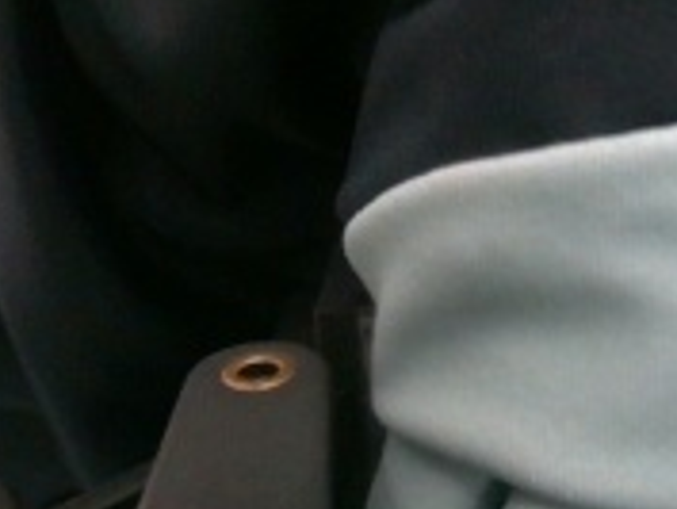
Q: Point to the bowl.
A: I can't spot any bowl.
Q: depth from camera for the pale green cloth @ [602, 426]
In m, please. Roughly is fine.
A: ~0.07 meters
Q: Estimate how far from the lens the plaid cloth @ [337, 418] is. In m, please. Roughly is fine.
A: There isn't a plaid cloth in this view.
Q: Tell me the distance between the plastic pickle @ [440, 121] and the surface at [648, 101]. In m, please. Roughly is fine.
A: No plastic pickle in view, so I can't say.
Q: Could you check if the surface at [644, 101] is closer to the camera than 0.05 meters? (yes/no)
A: No
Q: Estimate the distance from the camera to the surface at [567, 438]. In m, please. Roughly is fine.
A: ~0.07 meters
